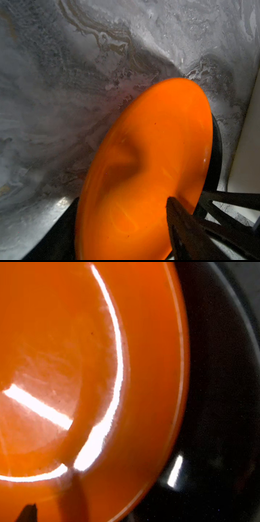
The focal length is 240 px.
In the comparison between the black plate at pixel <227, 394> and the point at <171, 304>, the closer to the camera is the point at <171, 304>.
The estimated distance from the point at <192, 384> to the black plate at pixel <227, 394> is 12 millimeters.
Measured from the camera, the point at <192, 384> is 94 millimeters away.
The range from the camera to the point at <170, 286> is 67 millimeters.
